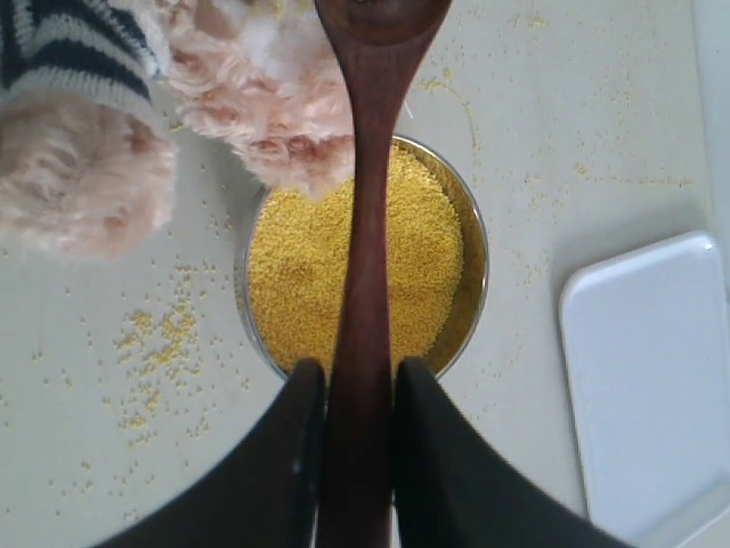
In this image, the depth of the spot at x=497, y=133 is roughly 396 millimetres.
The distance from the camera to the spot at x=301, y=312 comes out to 286 millimetres.
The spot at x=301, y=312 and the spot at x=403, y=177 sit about 90 millimetres from each other.
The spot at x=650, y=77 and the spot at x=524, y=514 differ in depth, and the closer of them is the spot at x=524, y=514.
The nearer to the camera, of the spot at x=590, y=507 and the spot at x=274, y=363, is the spot at x=274, y=363.
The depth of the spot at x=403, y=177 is 304 millimetres.
